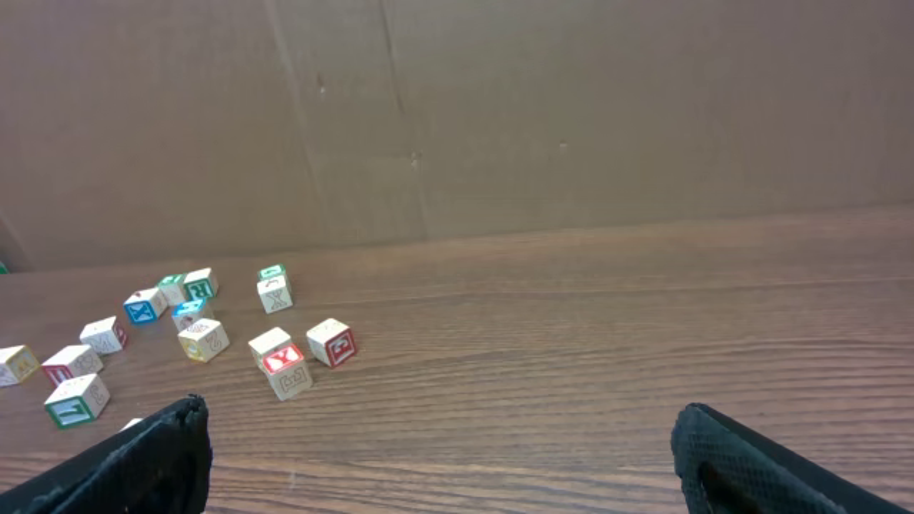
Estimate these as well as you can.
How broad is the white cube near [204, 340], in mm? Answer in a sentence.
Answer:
To grasp the white cube near [204, 340], the gripper must open about 43 millimetres.
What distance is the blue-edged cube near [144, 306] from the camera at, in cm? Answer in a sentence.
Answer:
The depth of the blue-edged cube near [144, 306] is 55.2 centimetres.
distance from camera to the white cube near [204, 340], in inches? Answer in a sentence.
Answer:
The camera sees the white cube near [204, 340] at a depth of 18.0 inches.
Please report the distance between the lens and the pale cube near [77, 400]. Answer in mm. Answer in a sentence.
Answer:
The pale cube near [77, 400] is at a depth of 396 millimetres.
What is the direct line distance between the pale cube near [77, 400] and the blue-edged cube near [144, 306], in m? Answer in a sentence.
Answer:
The actual distance between the pale cube near [77, 400] and the blue-edged cube near [144, 306] is close to 0.174 metres.
